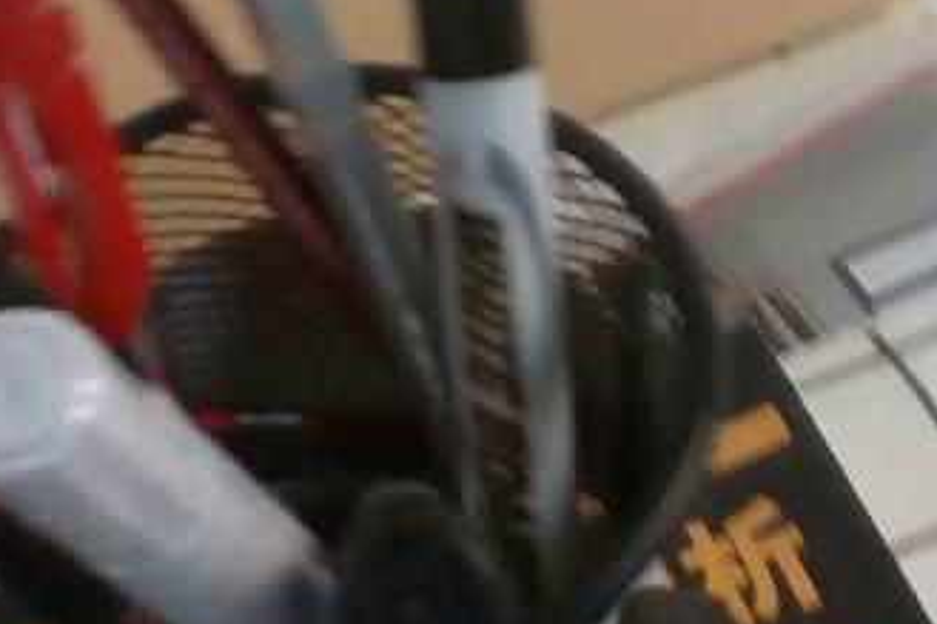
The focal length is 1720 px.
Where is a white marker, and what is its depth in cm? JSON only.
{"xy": [35, 417], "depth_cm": 12.5}
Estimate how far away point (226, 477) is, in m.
0.150
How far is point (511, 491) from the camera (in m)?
0.205
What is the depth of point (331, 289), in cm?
21.9
